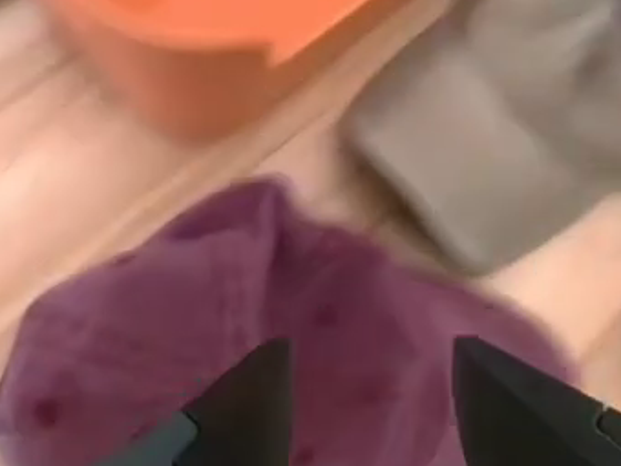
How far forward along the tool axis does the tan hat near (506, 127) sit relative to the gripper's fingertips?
20.9 centimeters.
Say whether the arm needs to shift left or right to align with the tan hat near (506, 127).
Right.
